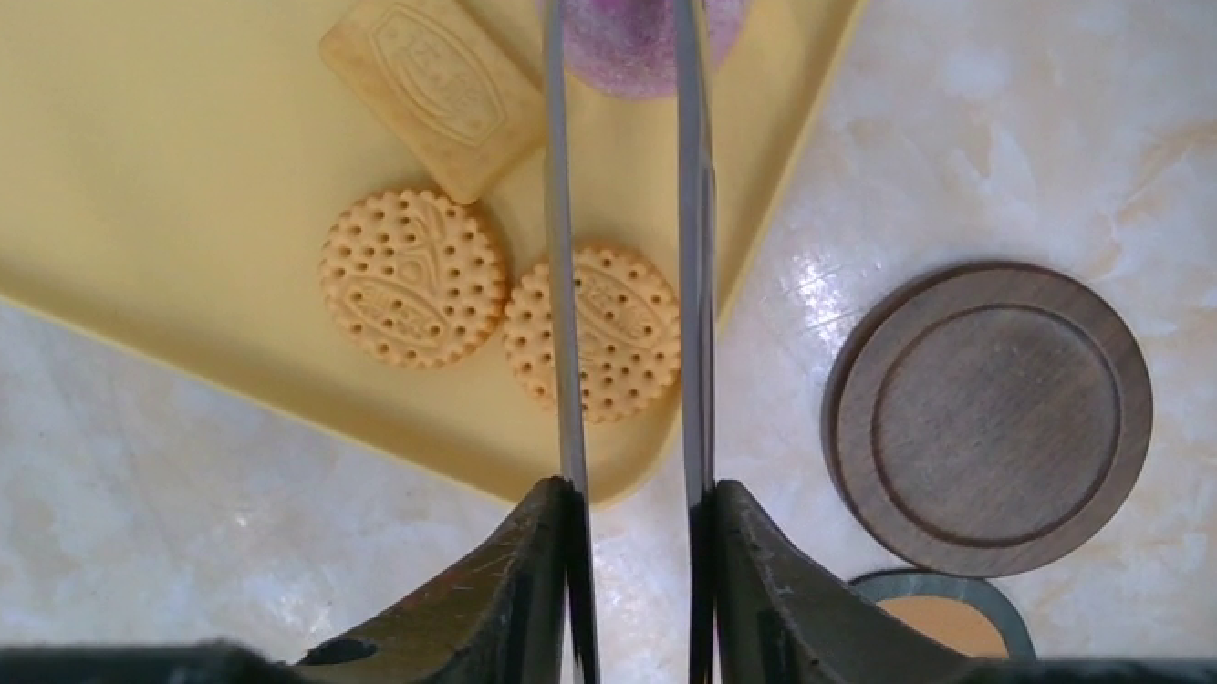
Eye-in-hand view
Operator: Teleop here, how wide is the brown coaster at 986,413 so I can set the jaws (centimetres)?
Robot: 9.0 centimetres
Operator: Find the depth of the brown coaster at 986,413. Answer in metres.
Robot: 0.218 metres
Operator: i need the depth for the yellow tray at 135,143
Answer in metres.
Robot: 0.209 metres
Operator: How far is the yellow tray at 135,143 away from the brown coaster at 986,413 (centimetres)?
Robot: 24.2 centimetres
